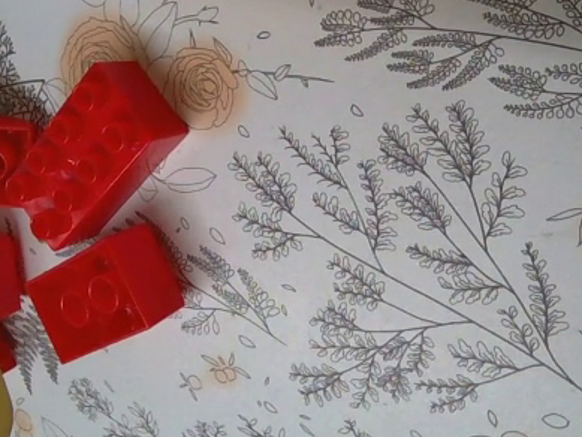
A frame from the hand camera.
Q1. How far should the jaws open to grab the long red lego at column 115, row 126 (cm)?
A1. 3.5

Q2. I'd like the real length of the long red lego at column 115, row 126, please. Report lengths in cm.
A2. 6.2

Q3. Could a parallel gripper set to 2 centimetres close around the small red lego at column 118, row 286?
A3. no

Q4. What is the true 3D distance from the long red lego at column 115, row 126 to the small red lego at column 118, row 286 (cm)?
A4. 5.2

